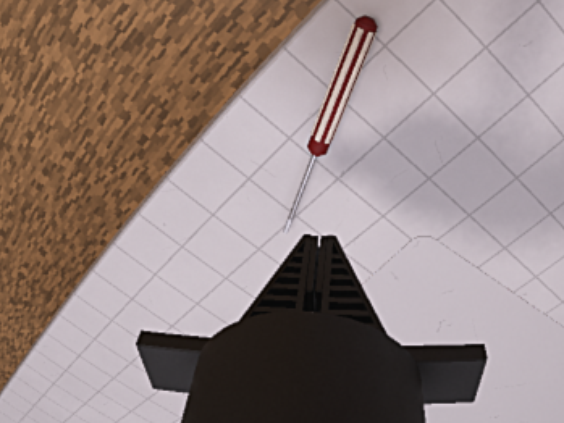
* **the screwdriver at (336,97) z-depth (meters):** 0.244
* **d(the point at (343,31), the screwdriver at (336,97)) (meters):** 0.032
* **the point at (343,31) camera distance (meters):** 0.236
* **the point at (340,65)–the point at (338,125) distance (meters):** 0.032
